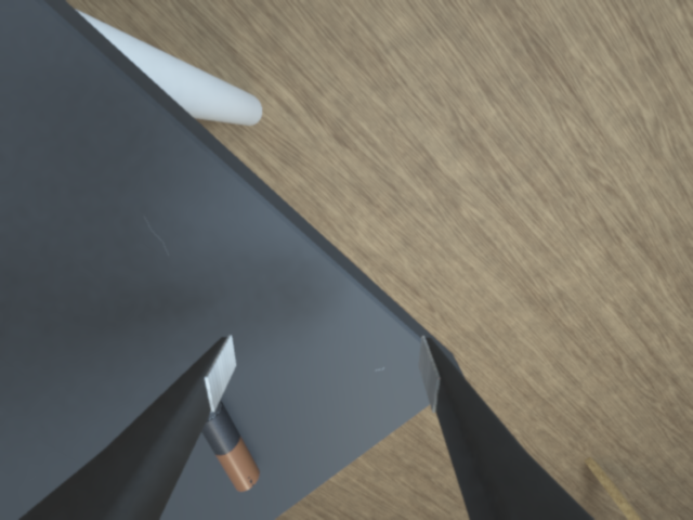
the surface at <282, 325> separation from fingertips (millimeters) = 85
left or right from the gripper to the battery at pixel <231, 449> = left
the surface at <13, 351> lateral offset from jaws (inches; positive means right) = -7.9
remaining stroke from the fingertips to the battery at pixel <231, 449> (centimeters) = 5.2
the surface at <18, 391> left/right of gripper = left
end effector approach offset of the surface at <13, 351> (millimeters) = 68
